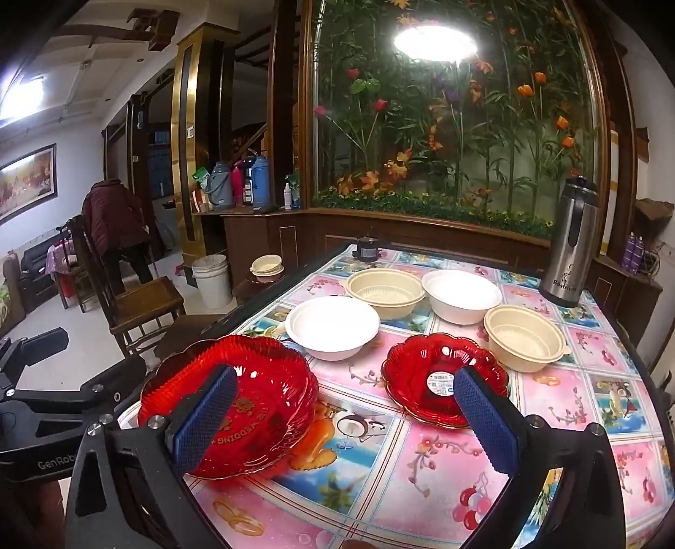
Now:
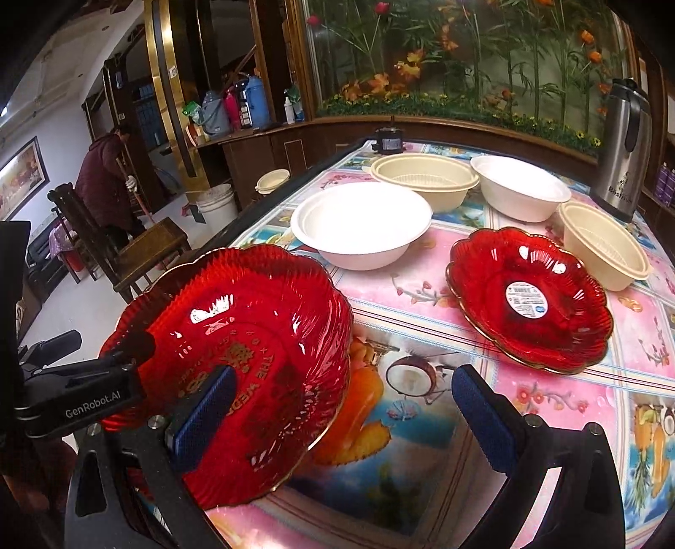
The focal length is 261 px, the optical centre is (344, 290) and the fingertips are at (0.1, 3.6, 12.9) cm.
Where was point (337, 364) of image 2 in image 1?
[308, 412]
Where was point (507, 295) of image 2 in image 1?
[428, 380]
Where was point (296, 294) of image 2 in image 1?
[286, 371]
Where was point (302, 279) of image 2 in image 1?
[291, 362]
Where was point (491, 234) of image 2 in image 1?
[422, 339]
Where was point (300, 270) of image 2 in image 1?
[290, 356]
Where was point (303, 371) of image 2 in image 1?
[287, 418]
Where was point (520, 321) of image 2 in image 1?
[434, 397]
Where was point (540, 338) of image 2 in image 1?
[446, 409]
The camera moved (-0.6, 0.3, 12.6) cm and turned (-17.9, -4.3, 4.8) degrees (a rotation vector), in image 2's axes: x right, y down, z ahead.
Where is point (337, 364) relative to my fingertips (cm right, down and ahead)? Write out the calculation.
In image 1: (308, 412)
Lens distortion: too large to triangulate
Depth by eye ≈ 14.1 cm
Right of the camera = (x − centre x) × depth / focal length = (337 − 344) × 14.1 / 261 = -0.4 cm
Down from the camera = (y − centre y) × depth / focal length = (364 − 290) × 14.1 / 261 = 4.0 cm
From the fingertips = (right, down, depth) − fingertips = (-0.4, 4.0, 14.1) − (0.1, 3.6, 12.9) = (-0.5, 0.4, 1.2) cm
Is that point where the fingertips would close? maybe
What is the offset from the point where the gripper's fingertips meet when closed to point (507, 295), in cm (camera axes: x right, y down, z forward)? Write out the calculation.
In image 1: (428, 380)
Lens distortion: too large to triangulate
Depth by eye ≈ 20.0 cm
Right of the camera ≈ 14.6 cm
Down from the camera ≈ 0.4 cm
From the fingertips = (right, down, depth) − fingertips = (14.6, 0.4, 20.0) − (0.1, 3.6, 12.9) = (14.5, -3.2, 7.1) cm
Is that point where the fingertips would close? no
